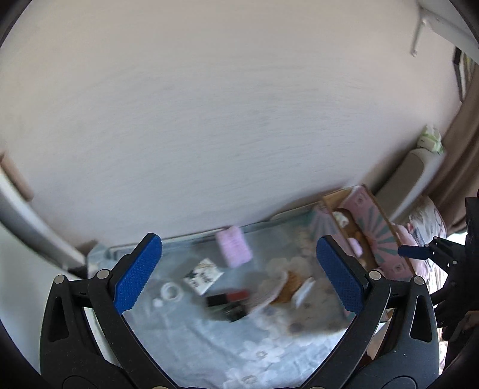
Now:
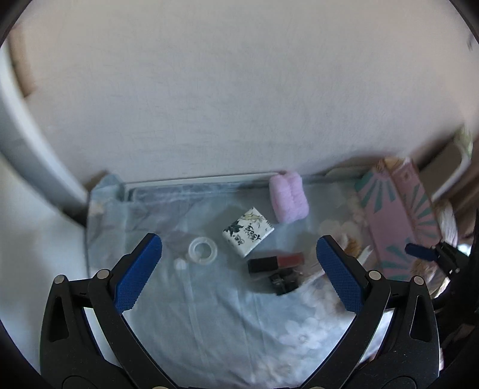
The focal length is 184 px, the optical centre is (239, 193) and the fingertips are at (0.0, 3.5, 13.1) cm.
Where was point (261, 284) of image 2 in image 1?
[219, 314]
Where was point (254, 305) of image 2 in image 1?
[215, 330]
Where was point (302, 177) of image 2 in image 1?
[244, 228]
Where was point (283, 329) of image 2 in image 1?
[242, 348]
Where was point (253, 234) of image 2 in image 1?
[206, 278]
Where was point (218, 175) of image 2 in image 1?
[177, 236]
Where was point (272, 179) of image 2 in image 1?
[217, 235]
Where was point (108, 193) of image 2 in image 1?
[99, 255]
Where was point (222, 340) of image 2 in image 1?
[194, 356]
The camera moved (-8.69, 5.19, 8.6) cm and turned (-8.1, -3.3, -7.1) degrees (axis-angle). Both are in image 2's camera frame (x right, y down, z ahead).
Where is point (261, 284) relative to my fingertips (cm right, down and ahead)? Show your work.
Match in image 1: (219, 314)
Lens distortion: too large to triangulate
Depth ≈ 27.4 cm
Right of the camera ≈ 3.7 cm
Down from the camera ≈ 14.9 cm
Offset = (right, down, depth) - fingertips = (3.7, 14.9, 27.4) - (0.0, 3.5, 13.1) = (3.7, 11.4, 14.3) cm
If I closed now, would that point be between the fingertips? no
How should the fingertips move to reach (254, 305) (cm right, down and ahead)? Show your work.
Match in image 1: (215, 330)
Lens distortion: too large to triangulate
Depth ≈ 25.6 cm
Right of the camera ≈ 2.4 cm
Down from the camera ≈ 18.1 cm
Offset = (right, down, depth) - fingertips = (2.4, 18.1, 25.6) - (0.0, 3.5, 13.1) = (2.4, 14.6, 12.5) cm
If I closed now, would that point be between the fingertips? no
